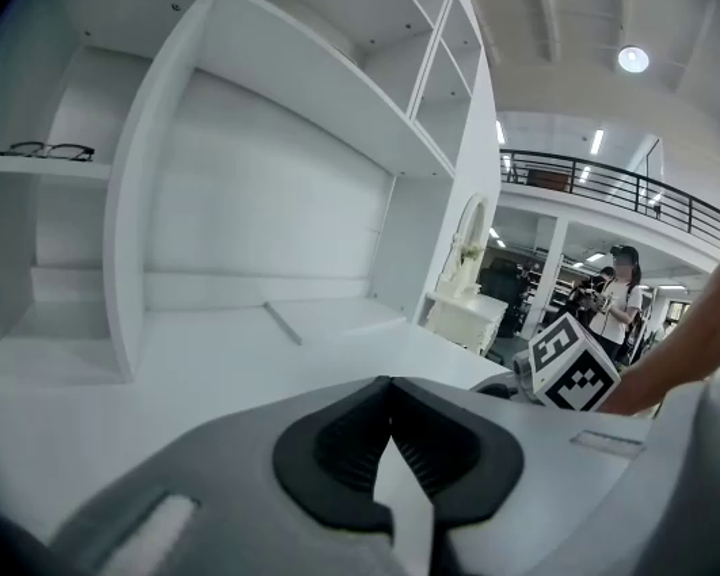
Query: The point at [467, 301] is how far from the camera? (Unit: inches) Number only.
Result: 51.7
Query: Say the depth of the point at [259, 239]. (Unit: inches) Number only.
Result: 19.6
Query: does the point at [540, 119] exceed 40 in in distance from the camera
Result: Yes
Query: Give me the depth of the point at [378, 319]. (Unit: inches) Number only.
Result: 24.6
